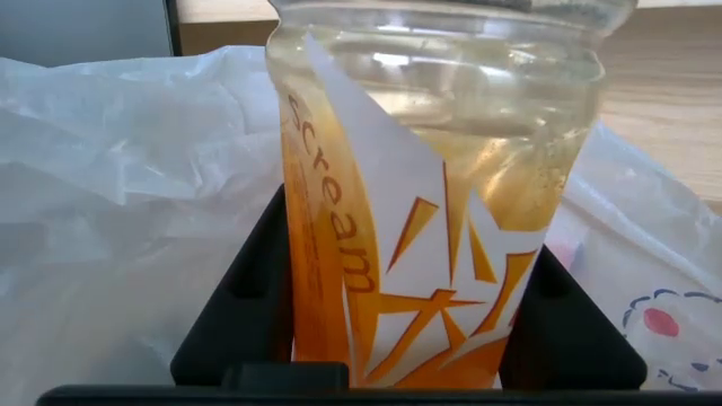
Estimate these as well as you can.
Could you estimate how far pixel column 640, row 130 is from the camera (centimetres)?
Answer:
32.0
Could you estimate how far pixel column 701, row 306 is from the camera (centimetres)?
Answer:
12.7
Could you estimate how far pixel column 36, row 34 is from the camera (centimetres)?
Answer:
24.7
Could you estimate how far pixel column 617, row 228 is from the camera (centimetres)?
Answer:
14.4
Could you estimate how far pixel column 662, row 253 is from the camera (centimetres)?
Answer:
13.7
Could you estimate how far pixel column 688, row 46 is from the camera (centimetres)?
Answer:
28.4
